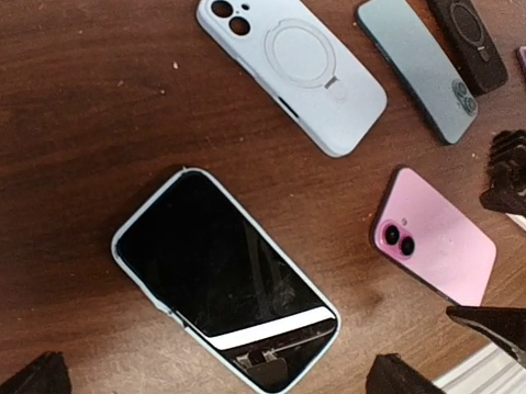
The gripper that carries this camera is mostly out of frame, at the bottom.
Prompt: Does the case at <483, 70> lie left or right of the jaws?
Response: right

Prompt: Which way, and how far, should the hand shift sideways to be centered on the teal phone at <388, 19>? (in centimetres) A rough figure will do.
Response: right: 15

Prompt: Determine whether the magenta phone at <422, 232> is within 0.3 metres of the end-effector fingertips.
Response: Yes.

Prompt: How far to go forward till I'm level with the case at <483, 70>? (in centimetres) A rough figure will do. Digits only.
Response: 26

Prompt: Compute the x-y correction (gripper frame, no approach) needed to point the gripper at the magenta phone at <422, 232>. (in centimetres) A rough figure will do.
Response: right: 16, then down: 5

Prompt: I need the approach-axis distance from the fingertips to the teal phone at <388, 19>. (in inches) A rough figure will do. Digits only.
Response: 10

